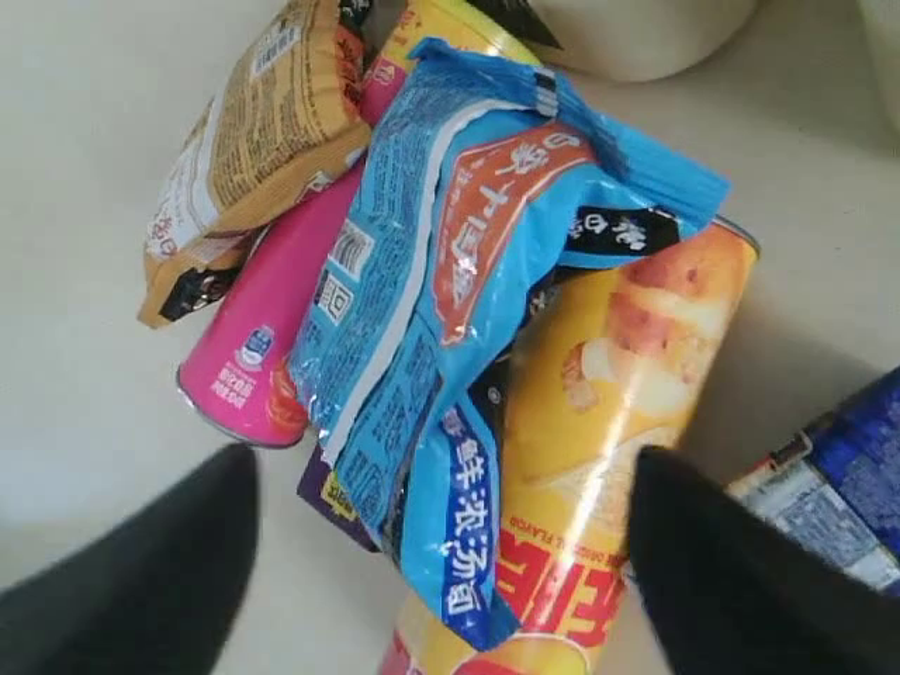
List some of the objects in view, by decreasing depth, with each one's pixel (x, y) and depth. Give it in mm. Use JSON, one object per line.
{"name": "dark purple packet", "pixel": [318, 485], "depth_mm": 306}
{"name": "brown snack packet", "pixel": [286, 124], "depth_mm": 290}
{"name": "white cup", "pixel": [616, 40], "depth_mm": 265}
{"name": "orange chip canister", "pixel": [616, 363], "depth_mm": 209}
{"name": "dark blue package", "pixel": [834, 488], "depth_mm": 186}
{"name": "blue snack packet", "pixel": [478, 173], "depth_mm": 180}
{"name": "white cup", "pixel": [892, 40], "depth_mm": 178}

